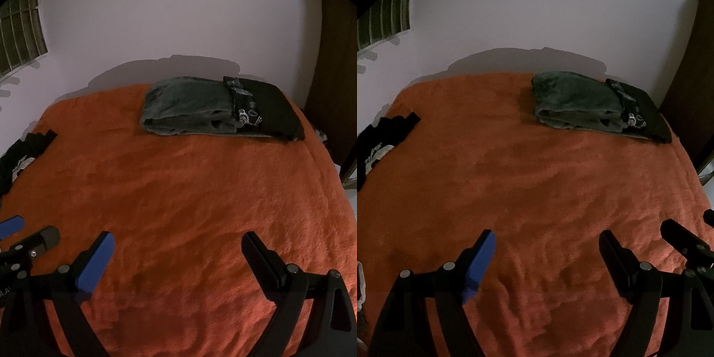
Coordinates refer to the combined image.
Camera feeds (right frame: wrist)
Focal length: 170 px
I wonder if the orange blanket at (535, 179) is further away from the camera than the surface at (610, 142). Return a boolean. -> False
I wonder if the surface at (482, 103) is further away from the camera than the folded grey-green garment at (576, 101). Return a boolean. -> True
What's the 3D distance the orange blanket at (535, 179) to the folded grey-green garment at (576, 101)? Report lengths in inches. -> About 10.1 inches.
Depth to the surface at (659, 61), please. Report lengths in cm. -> About 73.2 centimetres.
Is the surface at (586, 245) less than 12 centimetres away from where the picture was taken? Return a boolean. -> False
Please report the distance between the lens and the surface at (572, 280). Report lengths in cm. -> About 26.0 centimetres.
